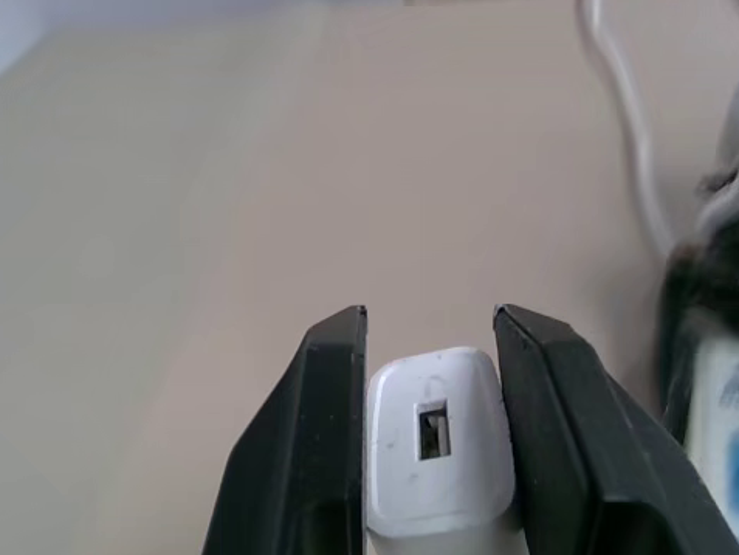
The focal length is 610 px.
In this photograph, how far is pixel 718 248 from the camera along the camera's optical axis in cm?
24.7

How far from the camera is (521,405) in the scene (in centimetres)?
8.0

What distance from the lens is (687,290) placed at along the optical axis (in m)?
0.26

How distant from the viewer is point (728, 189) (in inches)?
9.73

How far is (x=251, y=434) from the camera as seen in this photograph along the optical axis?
0.227ft

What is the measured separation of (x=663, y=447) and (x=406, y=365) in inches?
1.66

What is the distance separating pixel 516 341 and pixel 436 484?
0.02 meters

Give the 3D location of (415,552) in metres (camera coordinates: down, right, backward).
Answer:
(0.034, 0.006, -0.076)

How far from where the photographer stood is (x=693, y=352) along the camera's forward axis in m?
0.25

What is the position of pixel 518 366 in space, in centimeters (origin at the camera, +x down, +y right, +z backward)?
(1.2, 2.0, -8.4)

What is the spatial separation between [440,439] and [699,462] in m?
0.17

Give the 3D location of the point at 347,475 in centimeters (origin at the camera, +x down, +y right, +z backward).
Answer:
(2.0, -0.2, -6.2)

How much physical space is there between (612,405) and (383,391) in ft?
0.12

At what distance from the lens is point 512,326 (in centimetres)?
9.0

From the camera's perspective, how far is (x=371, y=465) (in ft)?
0.27

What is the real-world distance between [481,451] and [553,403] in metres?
0.02

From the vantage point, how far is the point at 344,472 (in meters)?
0.06
